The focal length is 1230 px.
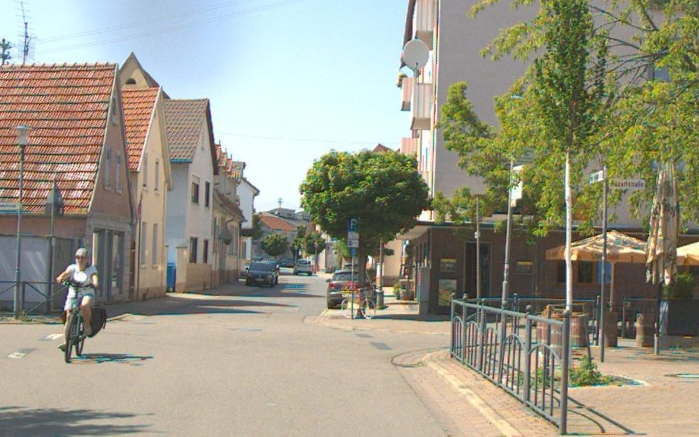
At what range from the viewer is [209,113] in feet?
205

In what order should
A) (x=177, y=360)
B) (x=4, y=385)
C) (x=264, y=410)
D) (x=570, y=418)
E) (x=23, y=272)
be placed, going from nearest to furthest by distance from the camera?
(x=570, y=418) < (x=264, y=410) < (x=4, y=385) < (x=177, y=360) < (x=23, y=272)

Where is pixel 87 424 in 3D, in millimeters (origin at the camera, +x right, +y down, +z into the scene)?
(-2520, 1893, 11831)

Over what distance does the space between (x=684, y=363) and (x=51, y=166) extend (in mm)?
25451

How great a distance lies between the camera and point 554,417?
11370 mm

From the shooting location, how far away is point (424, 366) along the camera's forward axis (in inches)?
790

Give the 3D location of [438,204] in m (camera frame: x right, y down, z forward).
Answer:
(2.55, -0.38, 35.21)

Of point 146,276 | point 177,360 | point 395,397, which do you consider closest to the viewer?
point 395,397

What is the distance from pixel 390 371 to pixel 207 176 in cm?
4632

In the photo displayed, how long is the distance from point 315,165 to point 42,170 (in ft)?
28.1

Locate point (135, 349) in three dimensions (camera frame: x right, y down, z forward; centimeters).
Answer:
(-377, 220, 2166)

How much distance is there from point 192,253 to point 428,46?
18.8 metres

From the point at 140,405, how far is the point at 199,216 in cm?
4828

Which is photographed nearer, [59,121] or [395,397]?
[395,397]

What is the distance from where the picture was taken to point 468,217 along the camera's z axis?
35976 mm

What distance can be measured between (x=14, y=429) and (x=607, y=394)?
6.35 m

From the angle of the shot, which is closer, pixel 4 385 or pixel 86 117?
pixel 4 385

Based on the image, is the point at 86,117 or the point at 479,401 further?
the point at 86,117

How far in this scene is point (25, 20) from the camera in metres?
42.7

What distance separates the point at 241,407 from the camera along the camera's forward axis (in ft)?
42.6

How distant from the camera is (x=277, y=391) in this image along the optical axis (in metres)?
14.9

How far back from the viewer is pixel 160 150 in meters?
49.6

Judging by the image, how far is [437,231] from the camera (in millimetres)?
40359
